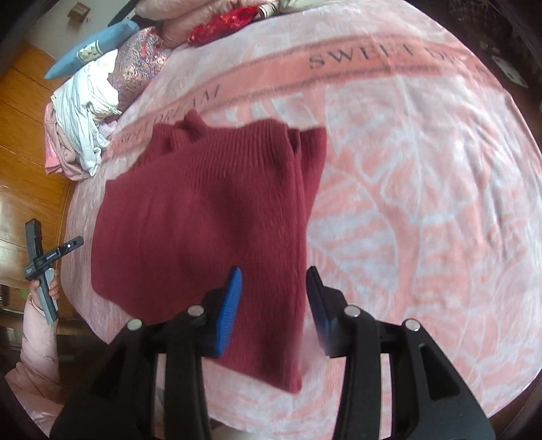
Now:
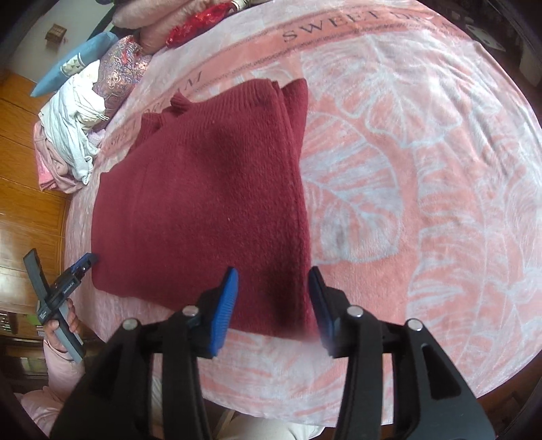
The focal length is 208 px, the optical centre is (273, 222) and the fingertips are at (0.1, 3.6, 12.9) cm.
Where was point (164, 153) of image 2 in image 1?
[172, 188]
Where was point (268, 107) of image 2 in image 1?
[282, 173]
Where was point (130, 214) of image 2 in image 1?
[135, 236]
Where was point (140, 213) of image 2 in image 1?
[144, 240]
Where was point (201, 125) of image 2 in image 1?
[211, 171]
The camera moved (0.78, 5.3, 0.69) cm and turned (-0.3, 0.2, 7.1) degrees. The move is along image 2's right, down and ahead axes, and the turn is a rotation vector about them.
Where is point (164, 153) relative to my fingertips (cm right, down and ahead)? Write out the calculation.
Match in image 1: (172, 188)
Lens distortion: too large to triangulate
Estimated depth: about 24.3 cm
Right of the camera: about -14.7 cm
Down from the camera: about -9.3 cm
Offset = (right, down, depth) - fingertips = (-14.7, -9.3, 24.3) - (0.1, 3.6, 12.9) = (-14.8, -12.9, 11.4) cm
If I closed now, would that point be between the fingertips? no
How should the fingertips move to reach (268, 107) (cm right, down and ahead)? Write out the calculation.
Match in image 1: (282, 173)
Lens distortion: too large to triangulate
Estimated depth: about 17.7 cm
Right of the camera: about -0.4 cm
Down from the camera: about -10.9 cm
Offset = (right, down, depth) - fingertips = (-0.4, -10.9, 17.7) - (0.1, 3.6, 12.9) = (-0.5, -14.5, 4.8) cm
If I closed now, would that point be between the fingertips? no
